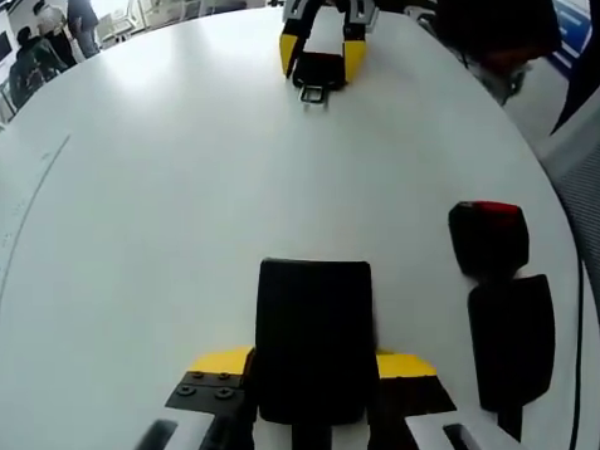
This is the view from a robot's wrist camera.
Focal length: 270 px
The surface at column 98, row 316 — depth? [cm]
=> 12.7 centimeters
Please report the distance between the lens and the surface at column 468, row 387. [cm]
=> 10.3 centimeters
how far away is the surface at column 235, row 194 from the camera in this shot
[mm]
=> 170 millimeters
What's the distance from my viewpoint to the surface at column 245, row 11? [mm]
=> 424 millimeters
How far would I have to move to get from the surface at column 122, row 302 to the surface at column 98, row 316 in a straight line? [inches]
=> 0.9 inches
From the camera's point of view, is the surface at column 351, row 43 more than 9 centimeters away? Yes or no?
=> yes
